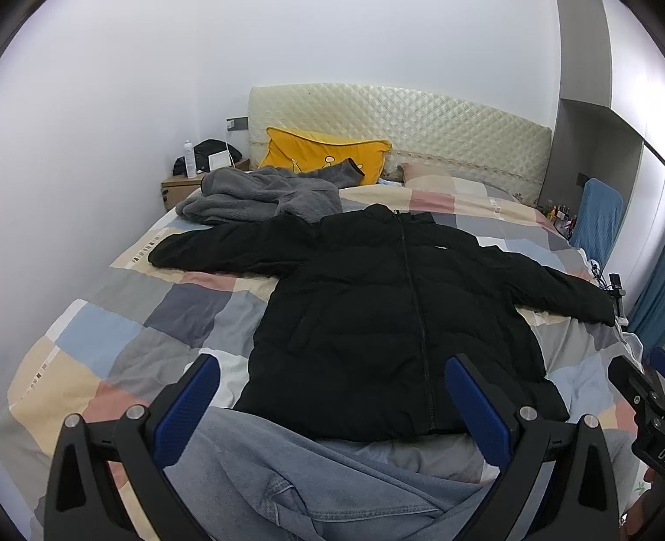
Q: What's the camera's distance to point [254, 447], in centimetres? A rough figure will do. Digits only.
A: 21
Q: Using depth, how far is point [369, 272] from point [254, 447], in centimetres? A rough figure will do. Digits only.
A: 42
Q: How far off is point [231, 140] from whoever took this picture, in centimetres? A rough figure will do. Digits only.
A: 149
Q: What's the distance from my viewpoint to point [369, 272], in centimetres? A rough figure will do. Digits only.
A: 56
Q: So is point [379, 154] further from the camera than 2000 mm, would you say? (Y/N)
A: N.
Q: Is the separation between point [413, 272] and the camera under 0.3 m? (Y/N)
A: N.
